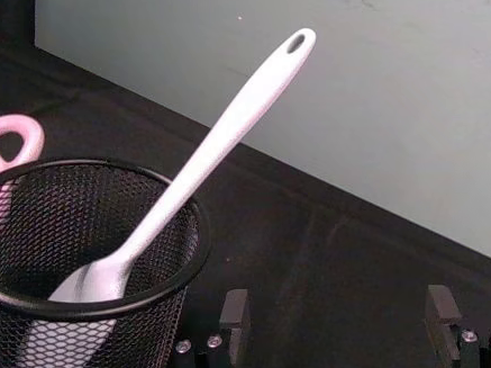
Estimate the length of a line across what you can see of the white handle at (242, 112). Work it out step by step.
True size ≈ 13.1 cm
Edge pixels: (120, 255), (313, 30)
Apparent size = √((313 - 120)² + (255 - 30)²) = 296 px
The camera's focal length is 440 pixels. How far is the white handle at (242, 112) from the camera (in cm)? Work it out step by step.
Distance = focal length × true size / apparent size = 440 × 13.1 / 296 = 19.5 cm
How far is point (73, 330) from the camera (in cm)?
14.4
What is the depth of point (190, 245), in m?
0.190
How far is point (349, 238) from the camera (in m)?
0.370
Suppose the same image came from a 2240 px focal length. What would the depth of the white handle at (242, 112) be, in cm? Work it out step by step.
Distance = focal length × true size / apparent size = 2240 × 13.1 / 296 = 99.1 cm
